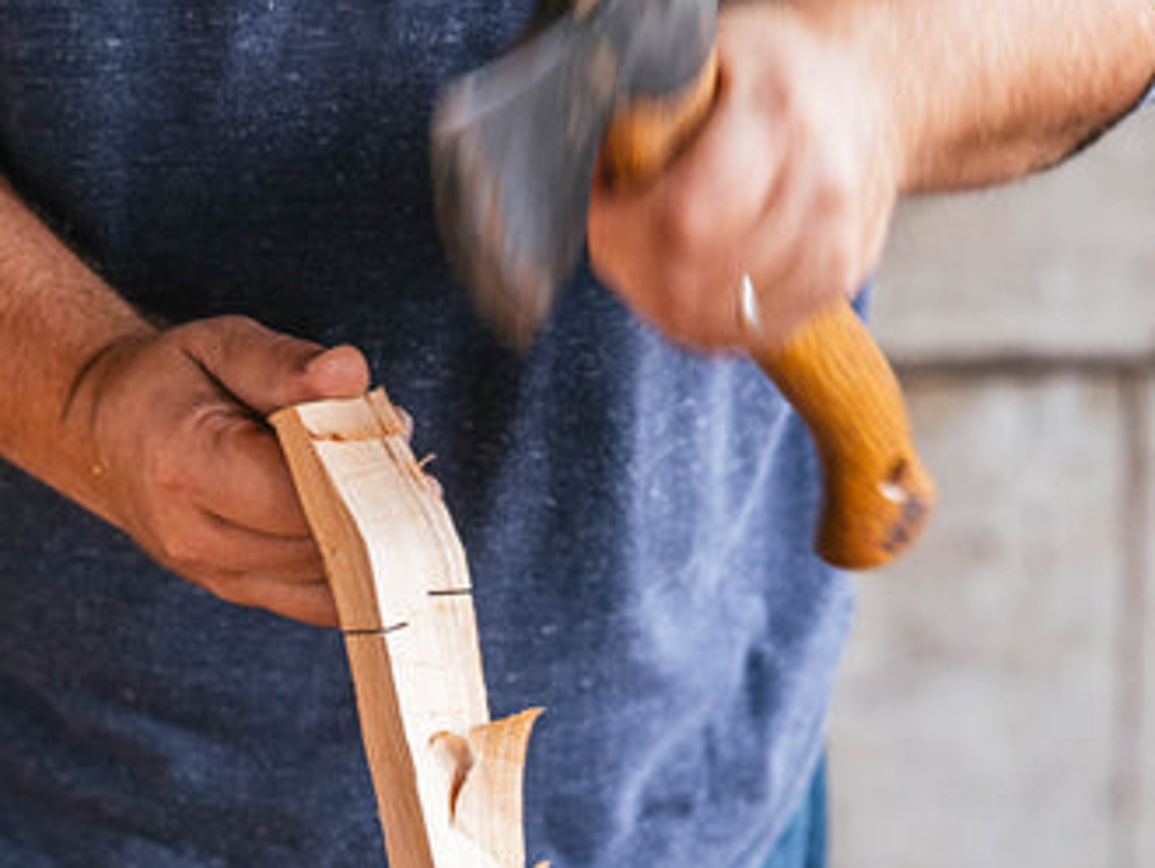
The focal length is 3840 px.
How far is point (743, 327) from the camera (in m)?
1.234
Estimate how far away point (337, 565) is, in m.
1.324
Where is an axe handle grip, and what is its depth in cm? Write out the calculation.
Position in the image: (810, 369)
Opposite edges: (649, 99), (911, 540)
Span in pixels = sqrt((911 - 649)^2 + (540 - 99)^2) = 513 px
True span: about 17.5 cm
Distance from the camera = focal length * true span / span in pixels = 3840 * 17.5 / 513 = 131.0 cm
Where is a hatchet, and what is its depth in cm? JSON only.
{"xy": [628, 127], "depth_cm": 119.7}
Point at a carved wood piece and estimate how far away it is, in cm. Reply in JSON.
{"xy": [449, 841], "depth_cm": 134.4}
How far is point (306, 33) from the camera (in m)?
1.429
